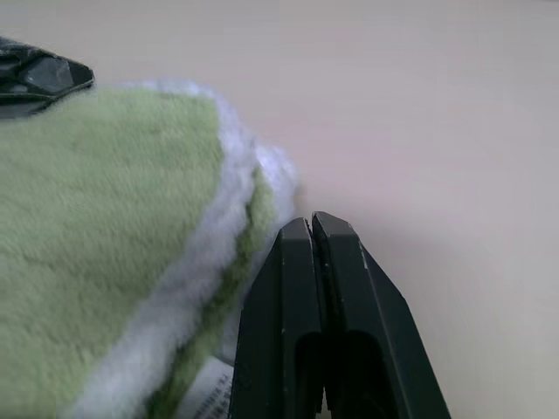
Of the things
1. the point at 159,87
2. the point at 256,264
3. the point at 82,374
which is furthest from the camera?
the point at 159,87

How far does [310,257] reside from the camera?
71 mm

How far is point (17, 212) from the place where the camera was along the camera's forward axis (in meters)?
0.084

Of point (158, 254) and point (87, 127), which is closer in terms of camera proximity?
point (158, 254)

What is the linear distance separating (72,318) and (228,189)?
1.69 inches

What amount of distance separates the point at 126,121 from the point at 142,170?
2.2cm

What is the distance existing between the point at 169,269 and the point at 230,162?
32 mm

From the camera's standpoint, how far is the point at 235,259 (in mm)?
85

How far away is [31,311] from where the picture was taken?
6.7 cm

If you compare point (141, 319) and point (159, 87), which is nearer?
point (141, 319)

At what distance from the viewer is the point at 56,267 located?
0.072 m

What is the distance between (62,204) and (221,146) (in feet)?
0.137

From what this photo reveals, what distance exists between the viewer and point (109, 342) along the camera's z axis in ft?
0.212

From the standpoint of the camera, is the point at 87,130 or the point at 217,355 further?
the point at 87,130

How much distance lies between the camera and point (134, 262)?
7.2cm

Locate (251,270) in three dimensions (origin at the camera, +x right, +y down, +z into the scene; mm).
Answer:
(-6, 15, 86)

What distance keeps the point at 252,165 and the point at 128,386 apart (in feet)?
0.204

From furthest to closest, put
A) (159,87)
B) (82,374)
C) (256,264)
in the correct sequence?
(159,87)
(256,264)
(82,374)

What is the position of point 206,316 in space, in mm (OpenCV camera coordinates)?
(-15, 24, 78)

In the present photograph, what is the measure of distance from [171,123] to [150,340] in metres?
0.057

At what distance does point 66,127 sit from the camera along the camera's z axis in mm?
106

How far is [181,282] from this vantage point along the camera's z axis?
7.4cm

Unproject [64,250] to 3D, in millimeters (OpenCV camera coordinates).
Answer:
(-46, 9, 75)
